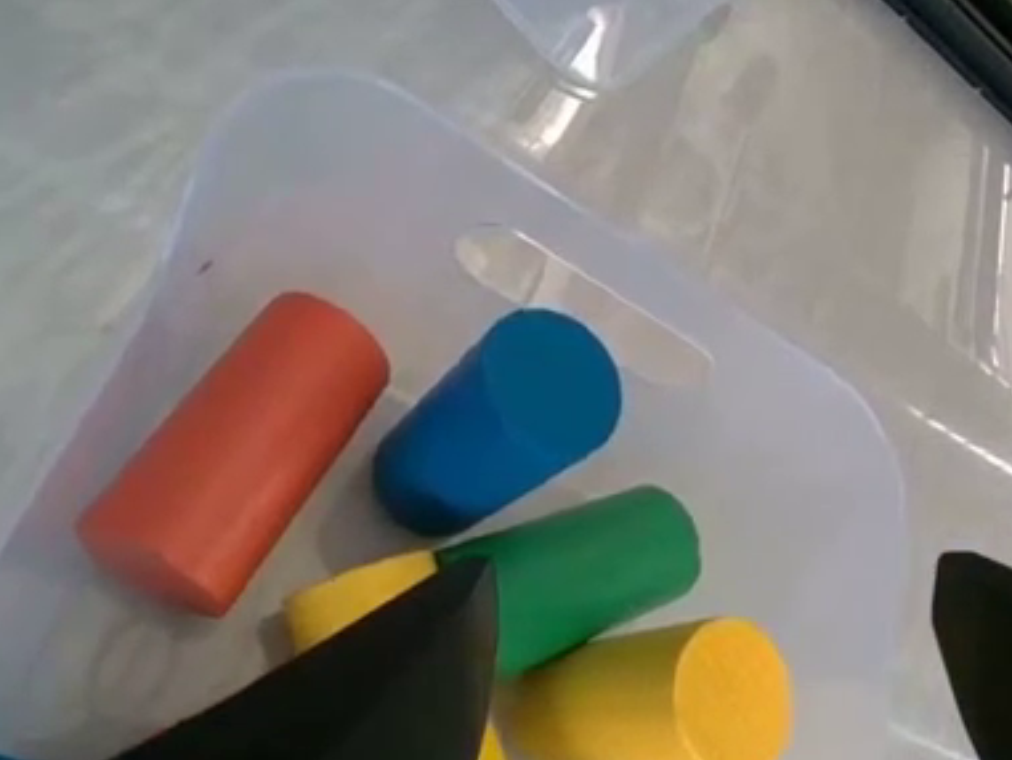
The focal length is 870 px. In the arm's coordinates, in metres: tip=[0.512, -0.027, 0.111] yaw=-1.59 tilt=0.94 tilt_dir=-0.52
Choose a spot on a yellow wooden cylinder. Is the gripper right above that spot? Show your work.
Yellow wooden cylinder: at (652, 702)
Going straight down, the gripper lands at: (405, 717)
Offset right in the picture ≈ 0.025 m
Offset up in the picture ≈ -0.003 m
Picture right, in the arm's axes = (cos(yaw), sin(yaw)) = (cos(-1.59), sin(-1.59)) = (-0.019, -1.000)
Picture up, in the arm's axes = (-sin(yaw), cos(yaw)) = (1.000, -0.019)
Move = offset right × picture right + offset up × picture up = 0.025 × (-0.019, -1.000) + (-0.003) × (1.000, -0.019) = (-0.003, -0.025) m
Goal = tip + move = (0.512, -0.027) + (-0.003, -0.025) = (0.509, -0.052) m
Length of the move = √((-0.003)² + (-0.025)²) = 0.025 m
Lined up (within 0.02 m)? 0.025 ≥ 0.02, so no
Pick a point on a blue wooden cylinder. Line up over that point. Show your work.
Blue wooden cylinder: at (498, 421)
Going straight down, the gripper lands at: (405, 717)
Offset right in the picture ≈ -0.012 m (measured in the arm's xy plane; from this camera angle, the point appears right of the landing spot)
Offset up in the picture ≈ 0.042 m
Picture right, in the arm's axes = (cos(yaw), sin(yaw)) = (cos(-1.59), sin(-1.59)) = (-0.019, -1.000)
Picture up, in the arm's axes = (-sin(yaw), cos(yaw)) = (1.000, -0.019)
Move = offset right × picture right + offset up × picture up = -0.012 × (-0.019, -1.000) + 0.042 × (1.000, -0.019) = (0.042, 0.011) m
Goal = tip + move = (0.512, -0.027) + (0.042, 0.011) = (0.554, -0.016) m
Length of the move = √(0.042² + 0.011²) = 0.043 m
Lined up before moving (within 0.02 m)? 0.043 ≥ 0.02, so no
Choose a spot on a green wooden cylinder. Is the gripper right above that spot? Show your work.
Green wooden cylinder: at (588, 575)
Going straight down, the gripper lands at: (405, 717)
Offset right in the picture ≈ 0.025 m
Offset up in the picture ≈ 0.027 m
Picture right, in the arm's axes = (cos(yaw), sin(yaw)) = (cos(-1.59), sin(-1.59)) = (-0.019, -1.000)
Picture up, in the arm's axes = (-sin(yaw), cos(yaw)) = (1.000, -0.019)
Move = offset right × picture right + offset up × picture up = 0.025 × (-0.019, -1.000) + 0.027 × (1.000, -0.019) = (0.027, -0.026) m
Goal = tip + move = (0.512, -0.027) + (0.027, -0.026) = (0.539, -0.053) m
Length of the move = √(0.027² + (-0.026)²) = 0.037 m
Lined up (within 0.02 m)? 0.037 ≥ 0.02, so no
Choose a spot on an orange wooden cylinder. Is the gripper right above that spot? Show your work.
Orange wooden cylinder: at (235, 450)
Going straight down, the gripper lands at: (405, 717)
Offset right in the picture ≈ -0.049 m
Offset up in the picture ≈ 0.038 m
Picture right, in the arm's axes = (cos(yaw), sin(yaw)) = (cos(-1.59), sin(-1.59)) = (-0.019, -1.000)
Picture up, in the arm's axes = (-sin(yaw), cos(yaw)) = (1.000, -0.019)
Move = offset right × picture right + offset up × picture up = -0.049 × (-0.019, -1.000) + 0.038 × (1.000, -0.019) = (0.039, 0.048) m
Goal = tip + move = (0.512, -0.027) + (0.039, 0.048) = (0.551, 0.021) m
Length of the move = √(0.039² + 0.048²) = 0.062 m
Lined up (within 0.02 m)? 0.062 ≥ 0.02, so no
